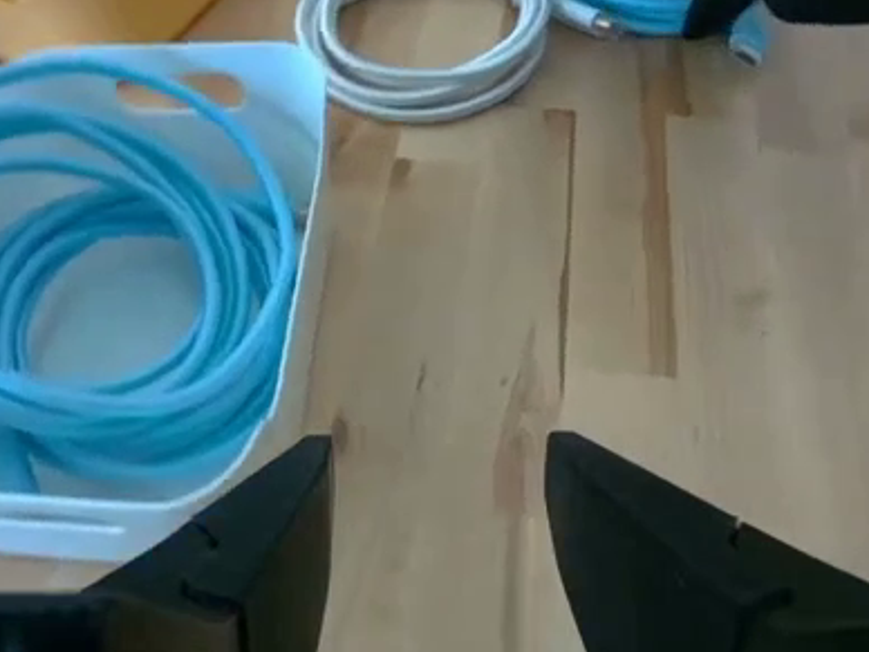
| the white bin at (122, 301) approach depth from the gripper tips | 21.6 cm. |
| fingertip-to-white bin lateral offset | Left 12.5 cm. |
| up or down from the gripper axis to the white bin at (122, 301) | Down. |
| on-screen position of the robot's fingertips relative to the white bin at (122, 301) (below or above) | Below. |
